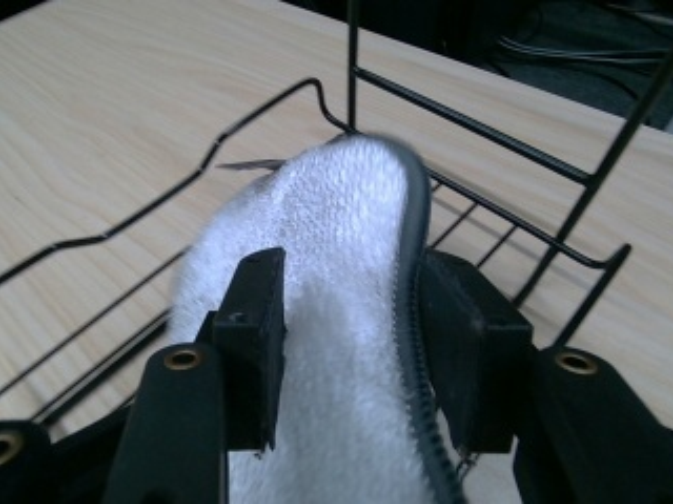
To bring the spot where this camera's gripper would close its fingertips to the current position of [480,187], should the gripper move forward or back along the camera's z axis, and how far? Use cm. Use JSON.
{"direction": "forward", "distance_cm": 12.9}

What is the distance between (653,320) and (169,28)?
1.211 feet

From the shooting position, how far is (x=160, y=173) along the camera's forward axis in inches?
10.00

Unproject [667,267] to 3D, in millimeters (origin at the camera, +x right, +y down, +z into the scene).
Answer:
(145, 7, 209)

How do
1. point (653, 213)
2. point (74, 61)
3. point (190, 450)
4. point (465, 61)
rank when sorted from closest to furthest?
point (190, 450)
point (653, 213)
point (74, 61)
point (465, 61)

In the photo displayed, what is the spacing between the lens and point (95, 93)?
0.303 m

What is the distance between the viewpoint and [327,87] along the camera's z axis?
300mm

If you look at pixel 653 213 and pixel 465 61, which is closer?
pixel 653 213

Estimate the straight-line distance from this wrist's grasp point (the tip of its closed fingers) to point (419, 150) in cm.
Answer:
16.7

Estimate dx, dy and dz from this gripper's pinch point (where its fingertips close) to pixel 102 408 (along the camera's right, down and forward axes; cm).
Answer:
(-9.4, 5.6, 6.2)

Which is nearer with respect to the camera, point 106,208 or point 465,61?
point 106,208

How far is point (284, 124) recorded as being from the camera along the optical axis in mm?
277

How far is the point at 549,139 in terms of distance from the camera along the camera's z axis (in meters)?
0.263

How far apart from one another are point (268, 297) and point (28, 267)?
195 millimetres

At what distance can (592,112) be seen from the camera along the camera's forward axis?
0.911 feet

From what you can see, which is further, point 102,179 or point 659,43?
point 659,43

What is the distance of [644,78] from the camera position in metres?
1.422

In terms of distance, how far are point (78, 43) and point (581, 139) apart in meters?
0.364

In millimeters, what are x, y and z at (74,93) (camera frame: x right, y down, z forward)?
(-182, -110, 304)

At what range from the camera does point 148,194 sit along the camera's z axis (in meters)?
0.244

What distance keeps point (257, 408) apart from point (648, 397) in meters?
0.165

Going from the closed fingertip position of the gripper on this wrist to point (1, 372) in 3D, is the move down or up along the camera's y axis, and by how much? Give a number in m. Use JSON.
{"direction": "down", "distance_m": 0.045}

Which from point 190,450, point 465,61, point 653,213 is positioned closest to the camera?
point 190,450

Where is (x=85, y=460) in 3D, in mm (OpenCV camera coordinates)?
(-35, 29, 61)

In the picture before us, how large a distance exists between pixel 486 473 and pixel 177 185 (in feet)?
0.650

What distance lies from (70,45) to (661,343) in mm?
423

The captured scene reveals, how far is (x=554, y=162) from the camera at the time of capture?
160 millimetres
